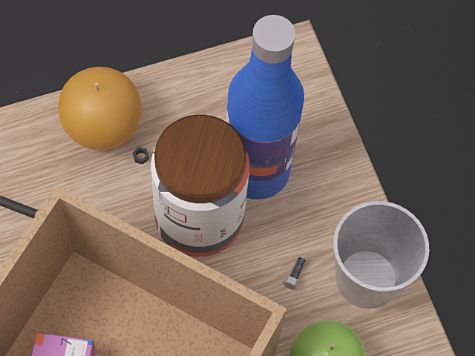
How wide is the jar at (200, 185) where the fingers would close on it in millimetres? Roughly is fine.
~74 millimetres

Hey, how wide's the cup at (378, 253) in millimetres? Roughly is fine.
~75 millimetres

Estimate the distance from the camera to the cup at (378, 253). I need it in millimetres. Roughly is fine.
~993 millimetres

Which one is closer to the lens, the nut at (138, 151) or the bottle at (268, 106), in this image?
the bottle

